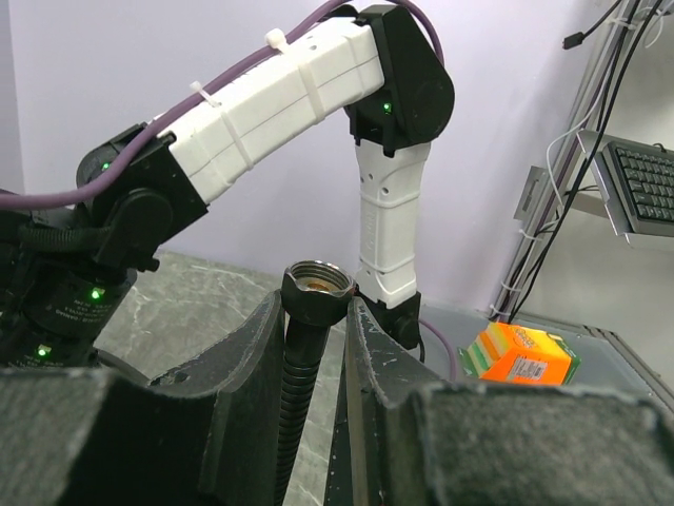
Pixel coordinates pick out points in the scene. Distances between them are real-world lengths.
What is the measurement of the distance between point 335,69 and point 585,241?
0.771 metres

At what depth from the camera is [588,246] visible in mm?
866

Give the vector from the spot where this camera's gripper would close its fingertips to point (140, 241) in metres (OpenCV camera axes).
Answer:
(-0.118, -0.026, 0.111)

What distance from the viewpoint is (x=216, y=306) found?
0.677m

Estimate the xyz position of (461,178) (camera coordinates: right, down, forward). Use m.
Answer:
(0.237, -0.145, 0.774)

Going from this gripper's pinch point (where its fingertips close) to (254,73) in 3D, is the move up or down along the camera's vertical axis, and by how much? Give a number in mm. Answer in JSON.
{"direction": "up", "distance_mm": 151}

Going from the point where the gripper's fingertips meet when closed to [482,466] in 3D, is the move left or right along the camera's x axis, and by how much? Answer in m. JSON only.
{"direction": "right", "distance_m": 0.017}

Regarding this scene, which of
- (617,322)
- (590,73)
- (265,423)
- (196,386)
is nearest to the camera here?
(196,386)

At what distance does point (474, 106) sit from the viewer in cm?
72.7

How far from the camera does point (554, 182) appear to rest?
0.706 meters

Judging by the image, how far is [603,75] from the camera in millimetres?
652

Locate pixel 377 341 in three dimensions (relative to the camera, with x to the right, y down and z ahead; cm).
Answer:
(1.0, 2.1, 10.1)

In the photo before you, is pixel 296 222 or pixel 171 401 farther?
pixel 296 222

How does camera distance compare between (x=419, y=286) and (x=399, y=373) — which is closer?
(x=399, y=373)

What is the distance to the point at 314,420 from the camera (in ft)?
1.628

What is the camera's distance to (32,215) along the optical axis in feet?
0.818

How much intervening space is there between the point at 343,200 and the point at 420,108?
17.64 inches

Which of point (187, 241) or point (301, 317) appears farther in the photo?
point (187, 241)

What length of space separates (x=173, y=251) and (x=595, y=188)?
81.9cm

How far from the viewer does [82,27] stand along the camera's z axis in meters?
0.725

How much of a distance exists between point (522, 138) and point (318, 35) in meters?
0.551

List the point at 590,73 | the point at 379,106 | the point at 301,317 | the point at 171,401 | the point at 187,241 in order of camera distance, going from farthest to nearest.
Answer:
the point at 187,241 > the point at 590,73 > the point at 379,106 > the point at 301,317 > the point at 171,401

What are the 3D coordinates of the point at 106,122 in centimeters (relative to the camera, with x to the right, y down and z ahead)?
(-43.9, -25.5, 78.4)

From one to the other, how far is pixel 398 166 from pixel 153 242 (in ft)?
0.760

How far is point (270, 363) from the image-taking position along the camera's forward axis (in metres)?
0.102

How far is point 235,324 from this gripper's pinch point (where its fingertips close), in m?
0.522

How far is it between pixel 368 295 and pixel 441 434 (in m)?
0.467
